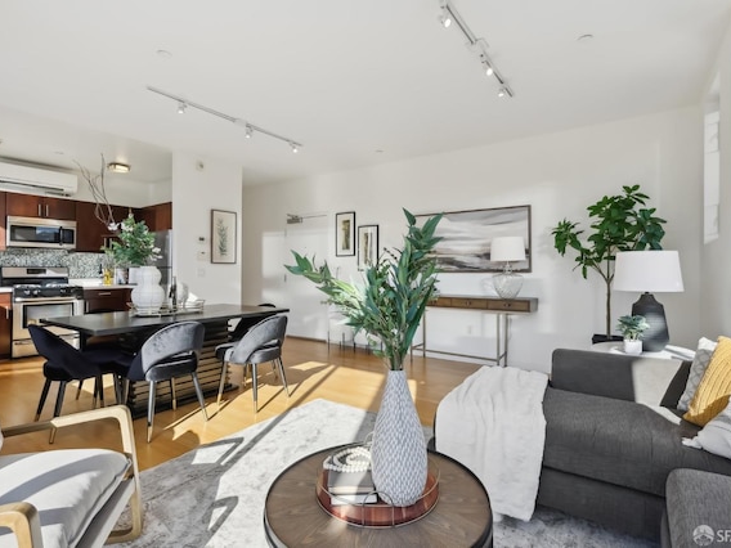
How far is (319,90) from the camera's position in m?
3.47

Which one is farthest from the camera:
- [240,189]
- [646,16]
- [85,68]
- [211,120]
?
[240,189]

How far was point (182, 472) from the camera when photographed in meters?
2.27

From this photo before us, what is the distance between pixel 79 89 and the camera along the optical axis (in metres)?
3.36

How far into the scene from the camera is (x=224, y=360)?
3361mm

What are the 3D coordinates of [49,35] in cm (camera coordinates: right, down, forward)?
(-204, -154, 261)

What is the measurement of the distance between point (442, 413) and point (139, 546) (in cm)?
142

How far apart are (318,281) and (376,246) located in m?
4.72

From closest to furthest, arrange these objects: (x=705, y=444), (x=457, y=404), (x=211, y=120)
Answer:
(x=705, y=444), (x=457, y=404), (x=211, y=120)

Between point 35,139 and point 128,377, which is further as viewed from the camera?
point 35,139

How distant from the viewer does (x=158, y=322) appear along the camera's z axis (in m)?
3.03

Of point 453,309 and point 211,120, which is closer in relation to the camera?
point 211,120

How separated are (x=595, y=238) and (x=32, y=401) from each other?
17.1ft

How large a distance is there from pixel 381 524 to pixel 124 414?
1236 millimetres

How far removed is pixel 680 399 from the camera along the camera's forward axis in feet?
6.60

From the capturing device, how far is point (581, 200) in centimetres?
436

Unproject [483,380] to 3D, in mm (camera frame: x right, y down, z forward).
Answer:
(684, 616, 2337)

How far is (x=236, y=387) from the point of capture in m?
3.89

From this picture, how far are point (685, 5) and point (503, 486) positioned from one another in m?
2.88

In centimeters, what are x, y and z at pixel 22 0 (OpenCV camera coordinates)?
(-193, -154, 229)

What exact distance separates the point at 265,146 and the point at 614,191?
3983mm

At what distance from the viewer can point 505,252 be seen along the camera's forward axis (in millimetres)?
4385

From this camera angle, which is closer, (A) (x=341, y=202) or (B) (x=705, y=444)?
(B) (x=705, y=444)
